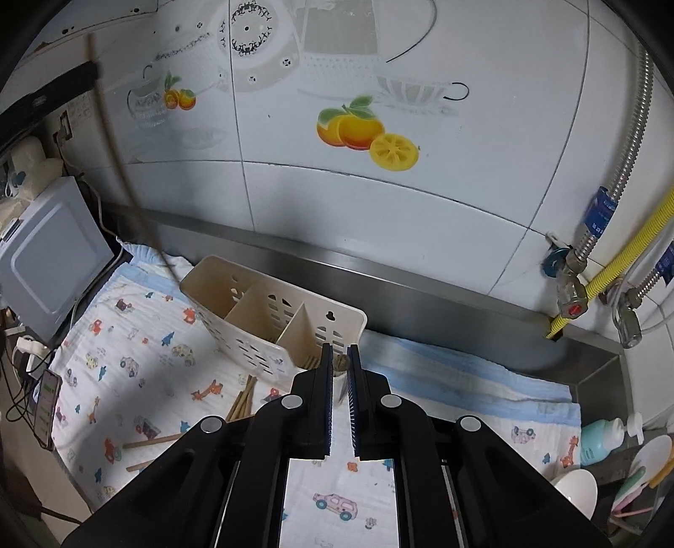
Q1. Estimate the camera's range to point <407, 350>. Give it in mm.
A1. 354 mm

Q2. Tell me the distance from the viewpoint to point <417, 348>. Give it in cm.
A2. 35.6 cm

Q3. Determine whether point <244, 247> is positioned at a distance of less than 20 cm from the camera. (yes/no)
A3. No

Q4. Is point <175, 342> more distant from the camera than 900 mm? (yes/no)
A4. No

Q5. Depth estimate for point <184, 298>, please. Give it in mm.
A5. 407 mm

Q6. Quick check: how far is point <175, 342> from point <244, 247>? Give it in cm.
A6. 19.4 cm

